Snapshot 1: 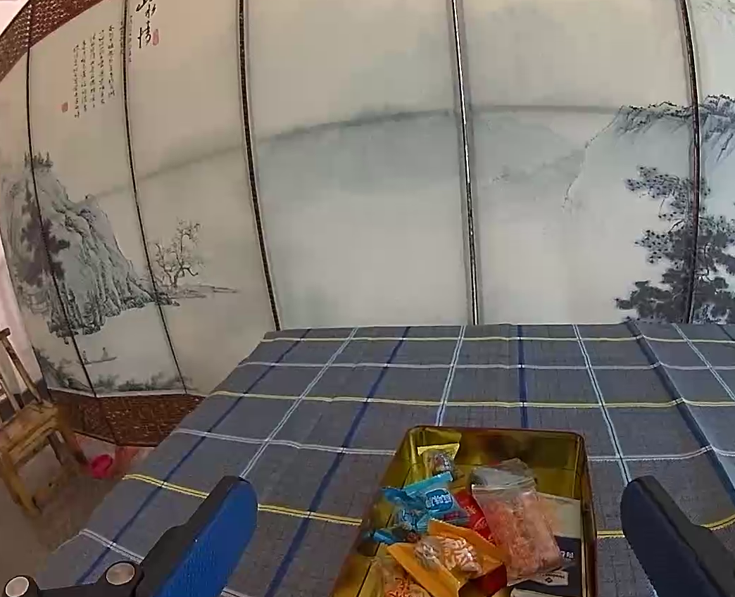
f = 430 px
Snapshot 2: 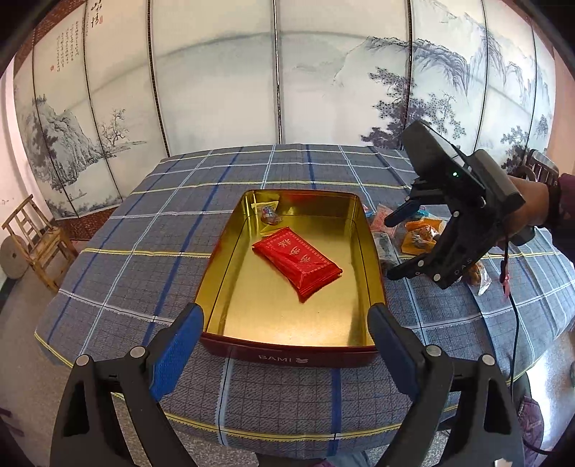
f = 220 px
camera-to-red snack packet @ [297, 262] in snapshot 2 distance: 26.7 cm
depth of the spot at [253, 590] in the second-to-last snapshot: 29.5 cm
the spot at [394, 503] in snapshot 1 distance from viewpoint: 34.3 cm
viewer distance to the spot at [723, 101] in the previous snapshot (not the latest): 61.8 cm
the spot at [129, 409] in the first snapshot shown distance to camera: 146.7 cm
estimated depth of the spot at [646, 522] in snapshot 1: 7.3 cm
